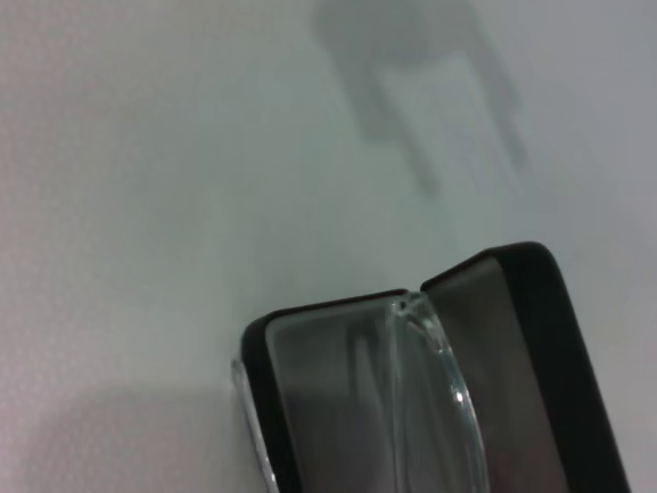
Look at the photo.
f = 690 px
1. What distance separates the point at (87, 237) from the camera? Tell me briefly.
The scene depth at the point at (87, 237) is 206 millimeters.
2. Does the point at (23, 227) appear deeper in the image than the point at (227, 50)?
no
3. How far from the camera would you say the point at (277, 263) is? Use a full sentence.
In this image, the depth of the point at (277, 263) is roughly 242 millimeters.
